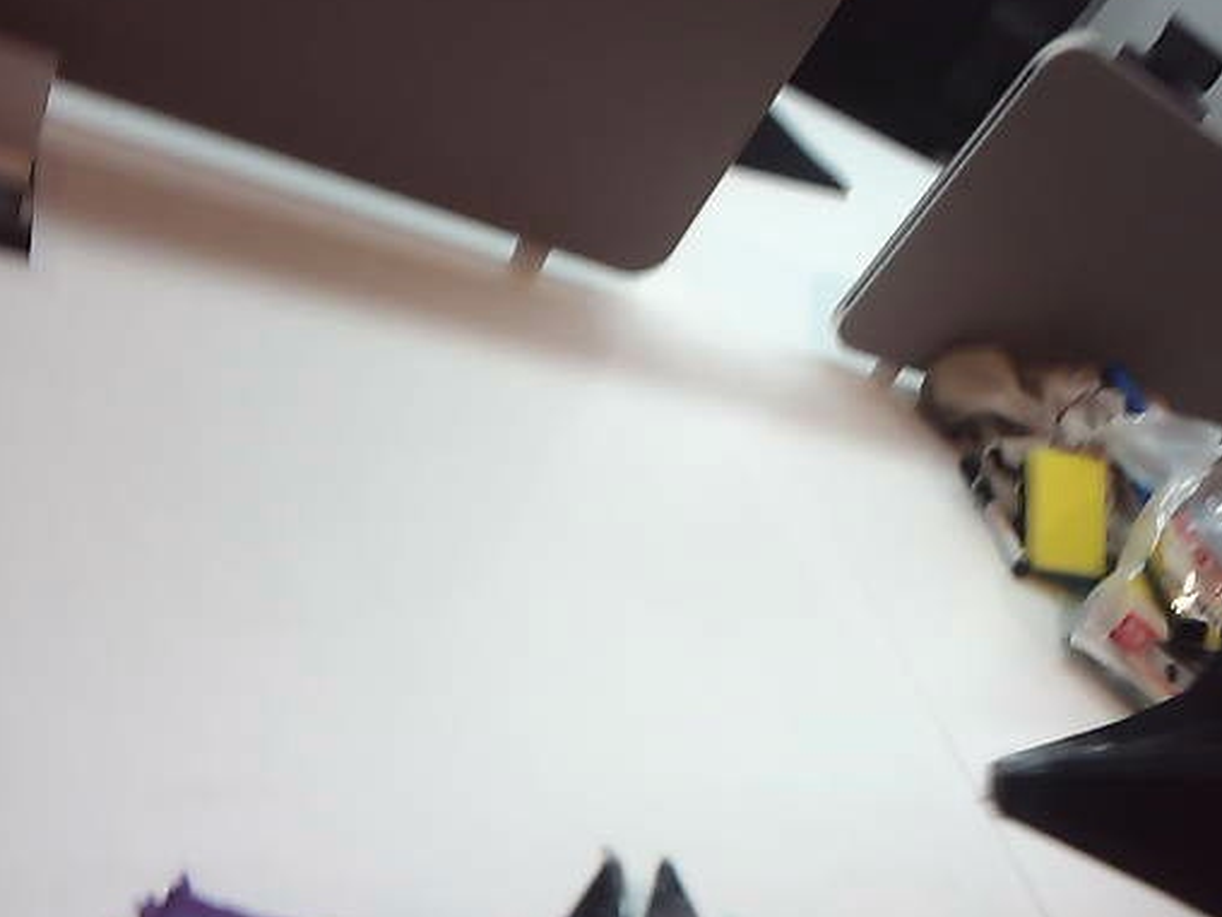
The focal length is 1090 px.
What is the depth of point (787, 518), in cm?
78.6
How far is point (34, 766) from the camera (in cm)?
37.9
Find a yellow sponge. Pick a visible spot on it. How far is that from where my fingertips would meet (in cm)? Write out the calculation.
Where the fingertips would meet: pixel (635, 905), depth ≈ 9.5 cm
Yellow sponge: pixel (1066, 482), depth ≈ 95.5 cm
Forward = object depth - fingertip depth = 95.5 - 9.5 = 86.0 cm
Right of the fingertips ≈ 29.3 cm
Down from the fingertips ≈ -2.5 cm
Straight-line distance = sqrt(forward^2 + right^2 + down^2) = sqrt(86.0^2 + 29.3^2 + (-2.5)^2) = 90.9 cm
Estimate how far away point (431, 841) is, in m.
0.45
